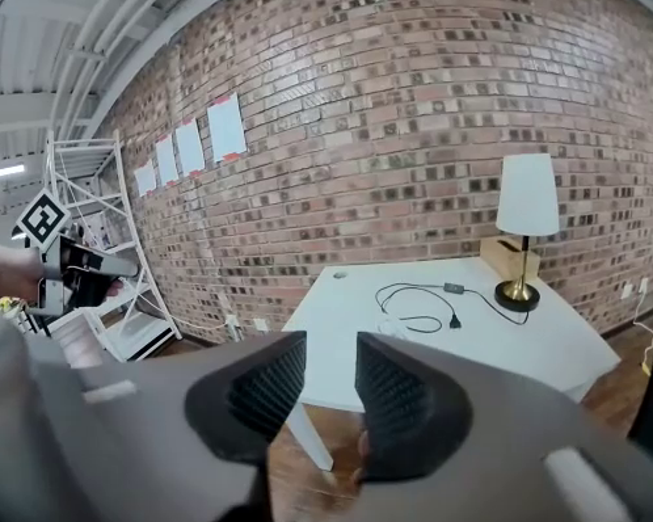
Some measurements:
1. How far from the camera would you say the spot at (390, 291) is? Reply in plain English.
I'd say 625 millimeters.
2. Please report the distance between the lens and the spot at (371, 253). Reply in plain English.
That's 827 millimeters.
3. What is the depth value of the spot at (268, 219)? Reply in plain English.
The camera is 903 millimeters from the spot at (268, 219).
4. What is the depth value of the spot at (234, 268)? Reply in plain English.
Estimated at 1094 millimeters.
